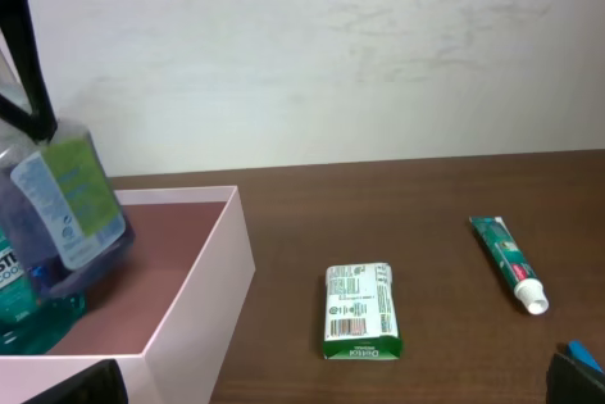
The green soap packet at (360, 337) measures five centimetres across.
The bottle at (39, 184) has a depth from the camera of twenty-six centimetres.
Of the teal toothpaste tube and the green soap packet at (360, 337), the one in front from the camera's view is the green soap packet.
